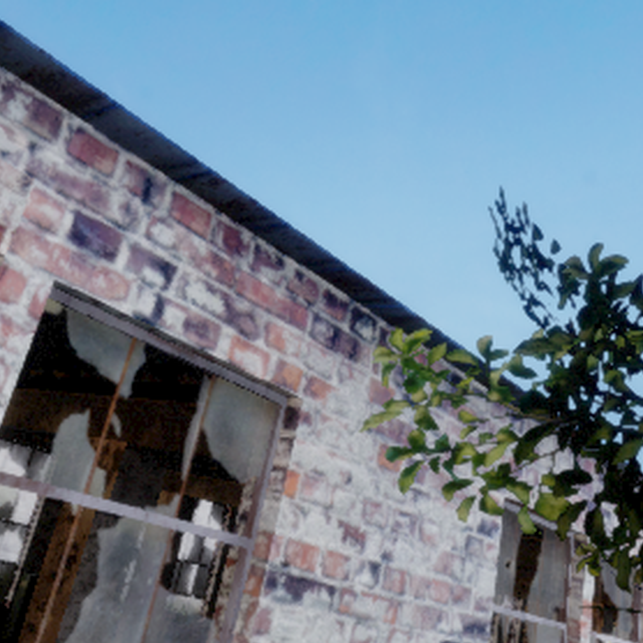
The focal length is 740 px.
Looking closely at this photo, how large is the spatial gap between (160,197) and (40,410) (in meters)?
5.29

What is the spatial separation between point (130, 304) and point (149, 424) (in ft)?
11.9

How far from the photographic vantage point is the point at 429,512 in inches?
210

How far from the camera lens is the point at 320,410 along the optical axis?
14.6 feet

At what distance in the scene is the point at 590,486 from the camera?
24.9 feet

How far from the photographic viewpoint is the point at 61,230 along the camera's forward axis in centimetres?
311

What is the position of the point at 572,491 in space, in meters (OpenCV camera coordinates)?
(1.20, 0.80, 3.80)

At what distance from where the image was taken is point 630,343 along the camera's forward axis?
3.16 meters

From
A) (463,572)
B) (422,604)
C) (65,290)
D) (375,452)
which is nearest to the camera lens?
(65,290)

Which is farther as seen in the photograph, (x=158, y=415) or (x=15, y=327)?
(x=158, y=415)

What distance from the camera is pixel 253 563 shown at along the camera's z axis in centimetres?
414

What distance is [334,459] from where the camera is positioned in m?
4.54

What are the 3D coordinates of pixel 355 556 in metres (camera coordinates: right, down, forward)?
(0.18, 1.38, 4.67)

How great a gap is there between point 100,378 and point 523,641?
31.1 m

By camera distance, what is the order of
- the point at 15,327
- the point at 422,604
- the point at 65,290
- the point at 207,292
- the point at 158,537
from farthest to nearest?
the point at 158,537 > the point at 422,604 > the point at 207,292 > the point at 65,290 > the point at 15,327

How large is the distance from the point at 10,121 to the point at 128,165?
61 cm

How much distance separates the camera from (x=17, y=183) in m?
2.95

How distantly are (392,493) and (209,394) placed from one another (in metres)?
2.47

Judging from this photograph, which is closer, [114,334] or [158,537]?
[114,334]

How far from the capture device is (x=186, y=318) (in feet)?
12.0

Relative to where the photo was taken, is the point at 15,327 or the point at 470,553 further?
the point at 470,553

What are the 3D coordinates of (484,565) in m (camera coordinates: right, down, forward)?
(1.19, 1.79, 5.90)

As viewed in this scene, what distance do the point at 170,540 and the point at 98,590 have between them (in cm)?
846
